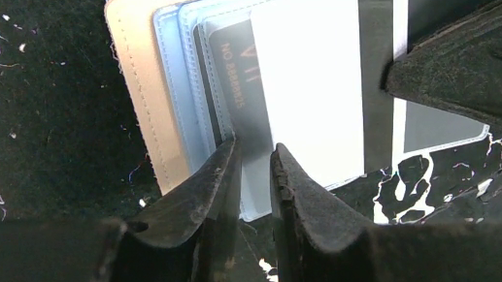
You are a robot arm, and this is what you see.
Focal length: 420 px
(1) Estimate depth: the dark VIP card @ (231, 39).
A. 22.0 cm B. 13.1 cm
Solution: B.
